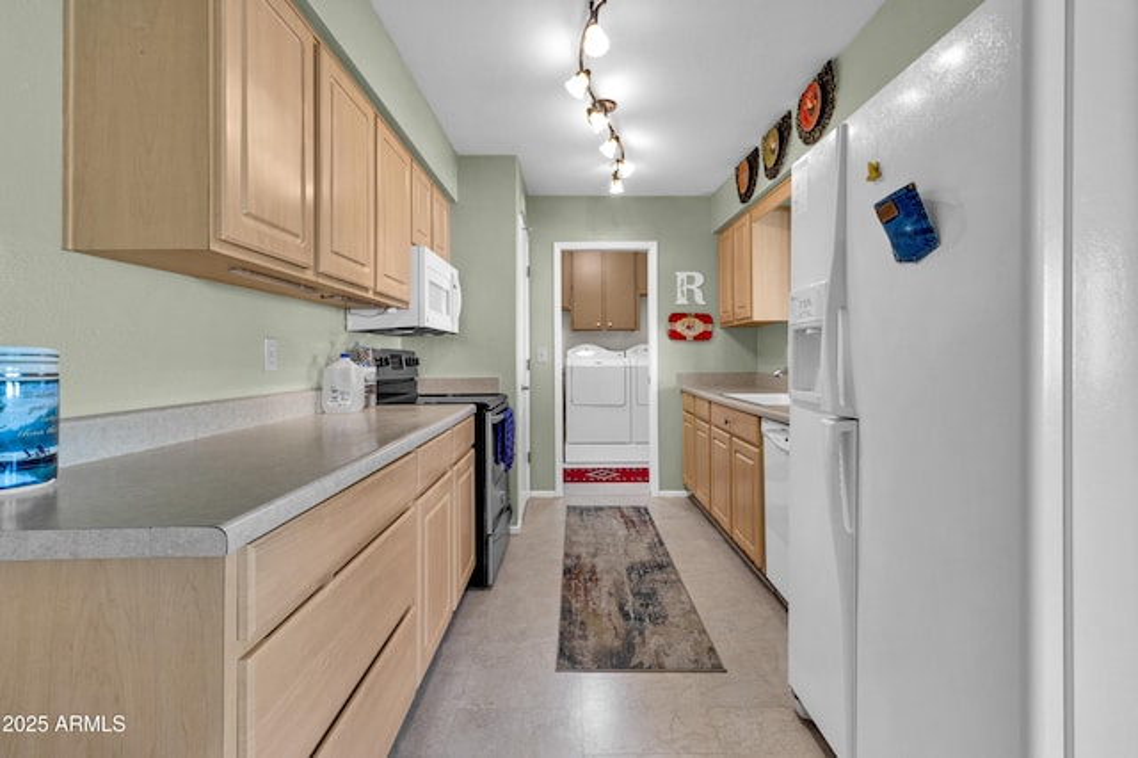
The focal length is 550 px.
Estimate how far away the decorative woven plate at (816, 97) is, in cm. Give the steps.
Endpoints: (827, 60), (813, 144)
Real size ≈ 40.6 cm
Apparent size = sqrt((827 - 813)^2 + (144 - 60)^2) = 85 px
Distance = focal length * real size / apparent size = 550 * 40.6 / 85 = 262.7 cm
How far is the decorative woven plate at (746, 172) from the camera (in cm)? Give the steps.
Endpoints: (747, 153), (744, 204)
Real size ≈ 33.4 cm
Apparent size = sqrt((747 - 744)^2 + (204 - 153)^2) = 51 px
Distance = focal length * real size / apparent size = 550 * 33.4 / 51 = 360.2 cm
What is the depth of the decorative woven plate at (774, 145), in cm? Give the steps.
Endpoints: (788, 110), (771, 180)
Real size ≈ 41.2 cm
Apparent size = sqrt((788 - 771)^2 + (180 - 110)^2) = 72 px
Distance = focal length * real size / apparent size = 550 * 41.2 / 72 = 314.7 cm
